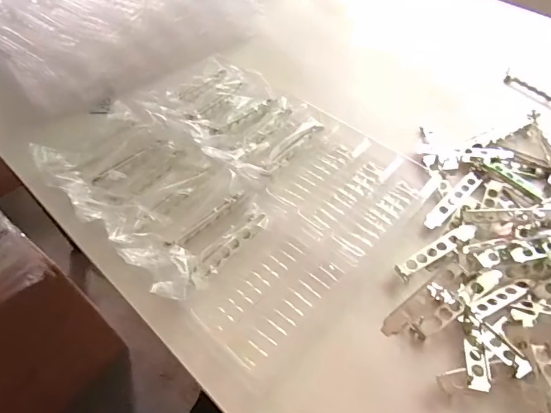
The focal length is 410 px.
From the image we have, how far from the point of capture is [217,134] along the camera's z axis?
22.98 inches

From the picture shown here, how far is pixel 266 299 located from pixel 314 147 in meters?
0.238

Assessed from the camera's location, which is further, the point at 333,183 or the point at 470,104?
the point at 470,104

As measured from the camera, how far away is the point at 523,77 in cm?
65.2

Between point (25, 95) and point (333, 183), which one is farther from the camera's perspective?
point (25, 95)

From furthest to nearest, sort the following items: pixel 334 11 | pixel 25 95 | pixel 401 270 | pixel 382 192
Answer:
1. pixel 334 11
2. pixel 25 95
3. pixel 382 192
4. pixel 401 270

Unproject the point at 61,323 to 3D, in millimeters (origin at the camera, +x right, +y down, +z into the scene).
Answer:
(-459, 250, 867)

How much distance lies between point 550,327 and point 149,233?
42.5 cm

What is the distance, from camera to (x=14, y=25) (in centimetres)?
54.4

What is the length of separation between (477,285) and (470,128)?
0.932 feet

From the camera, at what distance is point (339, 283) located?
1.487 feet

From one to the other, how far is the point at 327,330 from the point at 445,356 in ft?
0.391

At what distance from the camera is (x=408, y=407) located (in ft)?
1.247

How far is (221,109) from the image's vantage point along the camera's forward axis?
2.069ft

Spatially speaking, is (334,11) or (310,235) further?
(334,11)

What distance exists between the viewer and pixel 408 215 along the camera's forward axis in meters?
0.502

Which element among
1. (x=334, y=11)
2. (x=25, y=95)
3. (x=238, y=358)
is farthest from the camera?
(x=334, y=11)

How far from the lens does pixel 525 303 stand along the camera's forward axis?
0.435m

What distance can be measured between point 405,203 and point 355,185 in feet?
0.224

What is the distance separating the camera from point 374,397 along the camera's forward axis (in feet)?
1.257

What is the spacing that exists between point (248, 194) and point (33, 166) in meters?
0.290

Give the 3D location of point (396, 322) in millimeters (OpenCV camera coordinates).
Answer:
(128, 123, 430)

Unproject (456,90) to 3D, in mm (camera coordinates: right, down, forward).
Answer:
(301, -193, 673)
